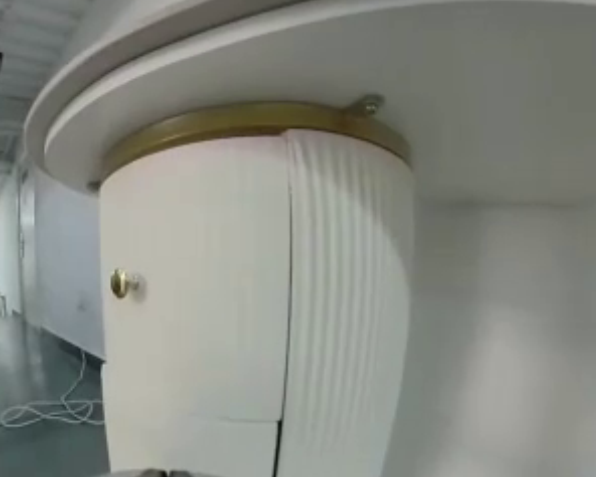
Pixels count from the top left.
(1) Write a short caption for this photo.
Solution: White curved cabinet under a round top
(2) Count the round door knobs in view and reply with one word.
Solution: One
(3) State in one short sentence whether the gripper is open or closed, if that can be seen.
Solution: Too little of the gripper is in view to tell whether it is open or closed.
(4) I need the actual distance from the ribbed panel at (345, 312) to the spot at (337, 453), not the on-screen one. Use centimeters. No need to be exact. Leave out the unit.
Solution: 14
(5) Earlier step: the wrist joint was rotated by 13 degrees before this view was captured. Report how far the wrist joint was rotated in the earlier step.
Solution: 13 degrees
